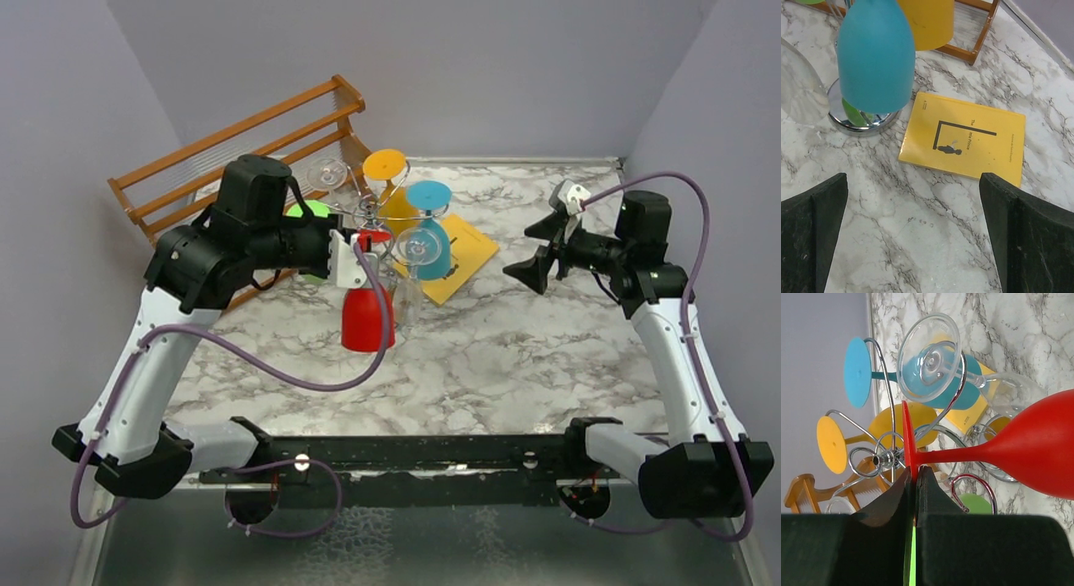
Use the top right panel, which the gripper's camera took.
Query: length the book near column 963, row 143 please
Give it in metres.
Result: It comes to about 0.22 metres.
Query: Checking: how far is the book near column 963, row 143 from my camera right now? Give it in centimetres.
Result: The camera is 43 centimetres from the book near column 963, row 143.
